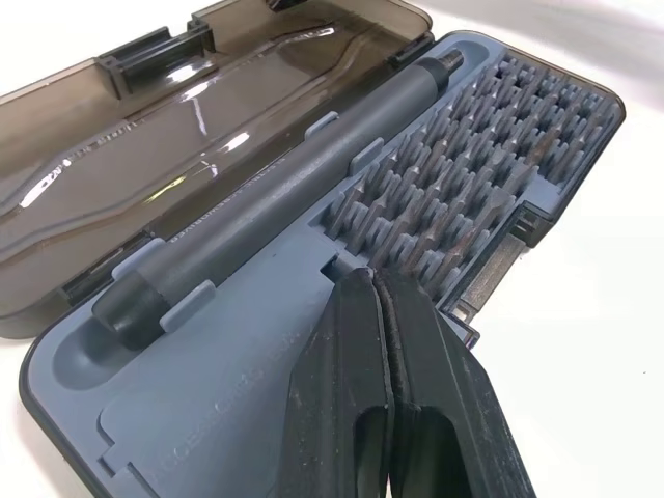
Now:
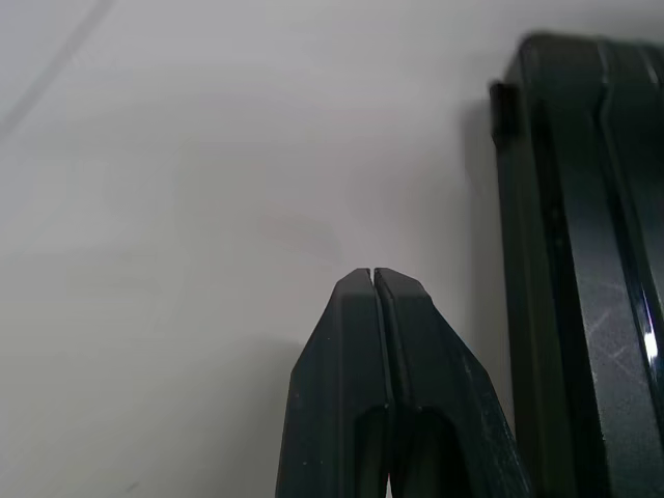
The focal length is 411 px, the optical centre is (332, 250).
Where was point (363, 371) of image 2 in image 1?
on the gripper
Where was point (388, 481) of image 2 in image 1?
on the gripper
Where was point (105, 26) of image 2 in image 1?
out of view
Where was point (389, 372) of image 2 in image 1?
on the gripper
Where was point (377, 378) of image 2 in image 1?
on the gripper
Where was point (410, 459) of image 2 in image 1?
on the gripper
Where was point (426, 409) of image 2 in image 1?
on the gripper
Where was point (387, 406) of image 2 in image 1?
on the gripper
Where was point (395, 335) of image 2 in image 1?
on the gripper
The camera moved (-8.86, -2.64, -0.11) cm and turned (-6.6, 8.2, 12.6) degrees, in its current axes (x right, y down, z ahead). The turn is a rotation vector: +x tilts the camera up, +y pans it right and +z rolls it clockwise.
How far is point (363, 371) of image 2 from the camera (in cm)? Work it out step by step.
In image 1: it moves with the camera, so can't triangulate
Depth ~ 6.1 cm
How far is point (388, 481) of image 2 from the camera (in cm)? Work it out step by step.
In image 1: it moves with the camera, so can't triangulate
Depth ~ 6.4 cm
